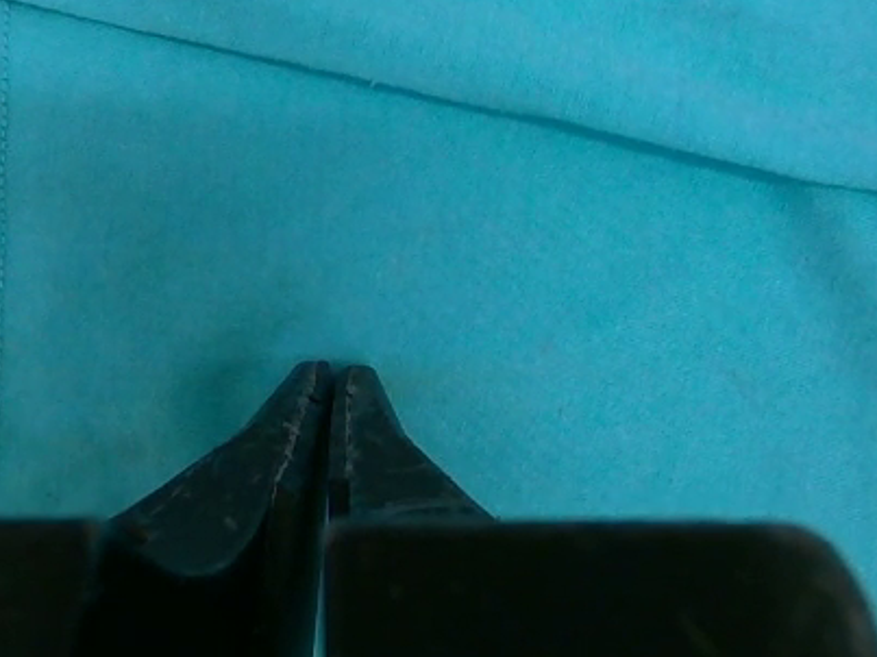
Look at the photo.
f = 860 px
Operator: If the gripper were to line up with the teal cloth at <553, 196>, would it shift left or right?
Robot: right
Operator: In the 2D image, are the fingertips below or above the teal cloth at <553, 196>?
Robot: below
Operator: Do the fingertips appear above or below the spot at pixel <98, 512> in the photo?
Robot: above
